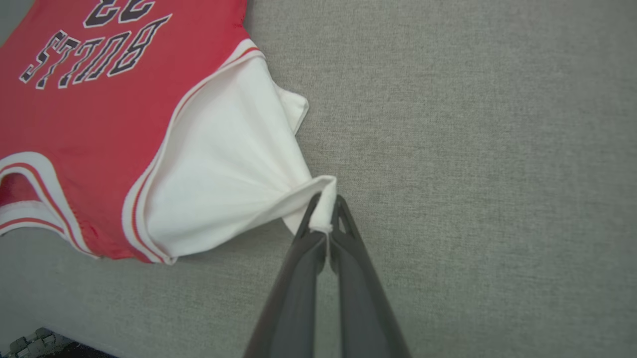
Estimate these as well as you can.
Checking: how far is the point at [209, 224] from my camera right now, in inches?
5.1 in
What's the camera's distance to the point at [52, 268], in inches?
6.8 in
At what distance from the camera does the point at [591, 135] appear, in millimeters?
131 mm
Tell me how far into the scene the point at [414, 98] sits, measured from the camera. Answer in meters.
0.151 m
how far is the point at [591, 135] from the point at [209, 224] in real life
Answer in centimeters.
22.0 cm
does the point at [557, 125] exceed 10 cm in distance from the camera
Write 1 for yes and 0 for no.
1
